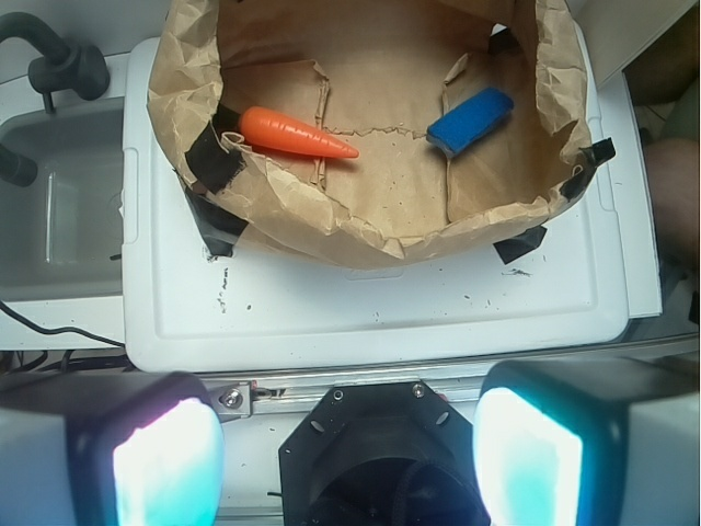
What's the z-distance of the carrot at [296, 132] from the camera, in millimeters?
Approximately 280 mm
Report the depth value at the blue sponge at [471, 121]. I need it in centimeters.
Approximately 27.5 cm
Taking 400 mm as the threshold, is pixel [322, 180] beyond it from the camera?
No
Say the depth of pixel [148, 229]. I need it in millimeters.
Approximately 304 mm
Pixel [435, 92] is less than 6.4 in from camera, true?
No
